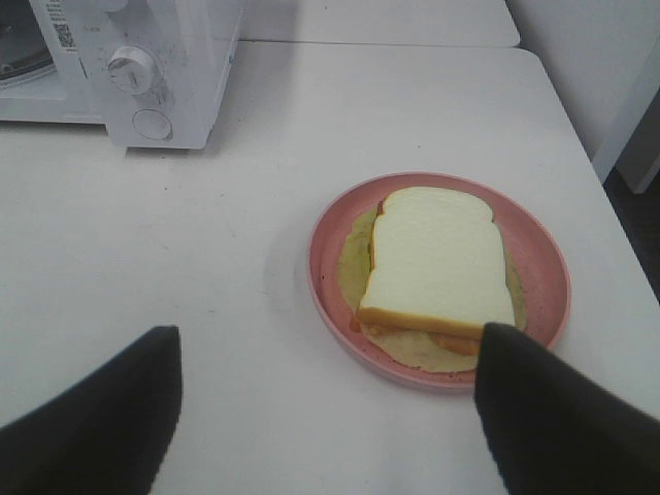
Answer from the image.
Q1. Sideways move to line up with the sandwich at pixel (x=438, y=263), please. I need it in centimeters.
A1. About 8.5 centimeters to the right.

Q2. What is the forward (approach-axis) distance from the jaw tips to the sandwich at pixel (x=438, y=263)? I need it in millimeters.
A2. I'd say 241 millimeters.

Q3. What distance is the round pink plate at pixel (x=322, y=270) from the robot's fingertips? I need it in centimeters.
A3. I'd put it at 29.6 centimeters.

